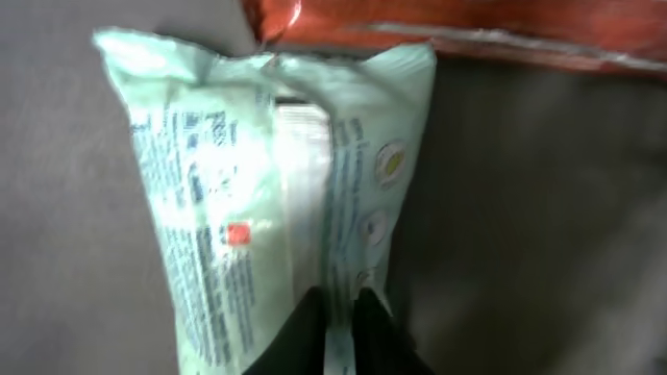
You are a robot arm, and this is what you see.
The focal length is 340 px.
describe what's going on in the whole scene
a pale green packet covered in blurry print lies on a dark grey surface, with part of a shiny red item showing along the top edge. the dark tips of a gripper are at the bottom, over the lower part of the packet.
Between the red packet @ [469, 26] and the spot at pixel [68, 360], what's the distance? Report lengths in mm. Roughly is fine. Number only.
161
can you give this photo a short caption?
gripper over a pale green packet
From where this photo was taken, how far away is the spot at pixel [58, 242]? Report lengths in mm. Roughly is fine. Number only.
99
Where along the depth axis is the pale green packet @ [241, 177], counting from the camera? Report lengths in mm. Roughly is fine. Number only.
74
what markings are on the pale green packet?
blurry dark print, a small orange-red square and round icons
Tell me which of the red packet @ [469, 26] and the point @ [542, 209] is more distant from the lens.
point @ [542, 209]
